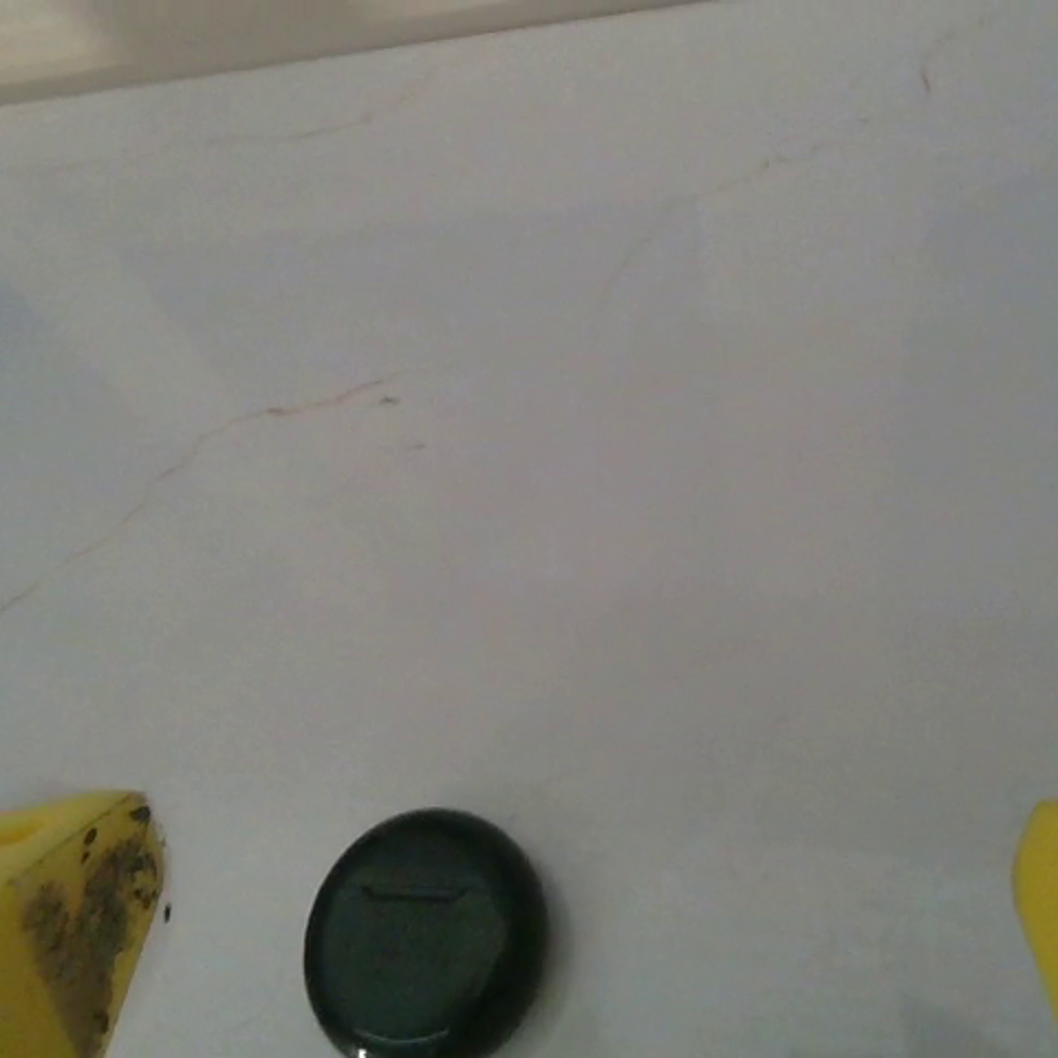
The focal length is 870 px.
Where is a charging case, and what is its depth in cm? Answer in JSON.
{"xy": [424, 926], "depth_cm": 16.3}
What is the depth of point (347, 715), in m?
0.216
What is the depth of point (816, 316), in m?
0.254
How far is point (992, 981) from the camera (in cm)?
15.4
